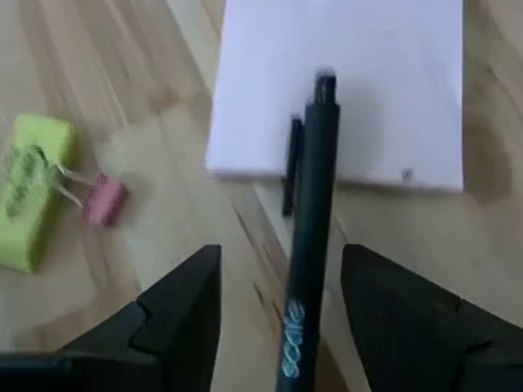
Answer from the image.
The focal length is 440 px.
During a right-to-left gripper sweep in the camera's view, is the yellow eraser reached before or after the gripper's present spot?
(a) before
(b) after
b
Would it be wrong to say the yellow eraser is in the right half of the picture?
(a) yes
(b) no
a
